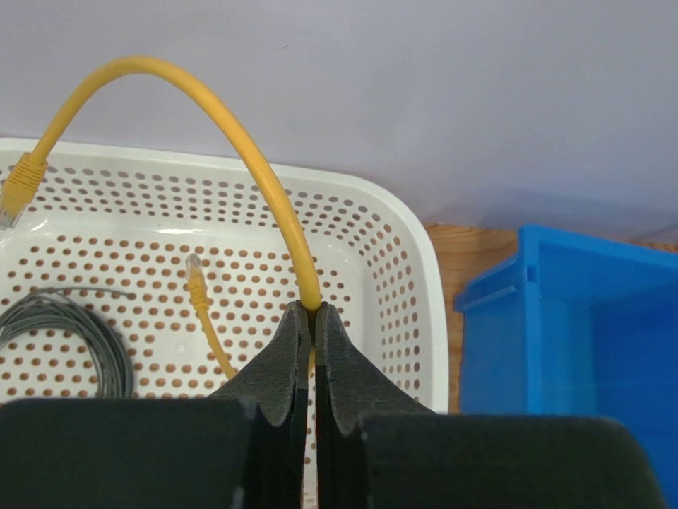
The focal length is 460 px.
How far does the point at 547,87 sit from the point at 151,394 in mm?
330

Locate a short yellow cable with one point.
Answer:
(208, 106)

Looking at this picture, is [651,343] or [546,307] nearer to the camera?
[651,343]

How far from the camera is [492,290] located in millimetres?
349

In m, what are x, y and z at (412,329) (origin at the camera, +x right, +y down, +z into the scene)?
(0.051, 0.053, 0.329)

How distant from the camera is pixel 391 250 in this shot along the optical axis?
0.353 meters

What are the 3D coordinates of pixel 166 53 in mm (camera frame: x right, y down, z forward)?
(-86, -99, 222)

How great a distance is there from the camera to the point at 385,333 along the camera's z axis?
0.363 meters

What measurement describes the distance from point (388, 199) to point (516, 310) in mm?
116

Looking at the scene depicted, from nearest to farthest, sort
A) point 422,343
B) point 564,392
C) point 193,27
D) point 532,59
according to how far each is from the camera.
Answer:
point 193,27 < point 532,59 < point 422,343 < point 564,392

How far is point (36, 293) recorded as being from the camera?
0.321m

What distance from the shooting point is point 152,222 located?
0.364 metres

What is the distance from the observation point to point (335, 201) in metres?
0.346

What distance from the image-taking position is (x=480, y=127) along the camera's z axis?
0.945 ft

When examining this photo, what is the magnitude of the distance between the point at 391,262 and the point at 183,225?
0.561 feet

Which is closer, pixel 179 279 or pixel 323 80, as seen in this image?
pixel 323 80

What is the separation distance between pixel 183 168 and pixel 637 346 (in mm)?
383

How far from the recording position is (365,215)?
1.145ft

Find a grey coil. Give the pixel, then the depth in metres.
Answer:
[39,339], 0.325 metres
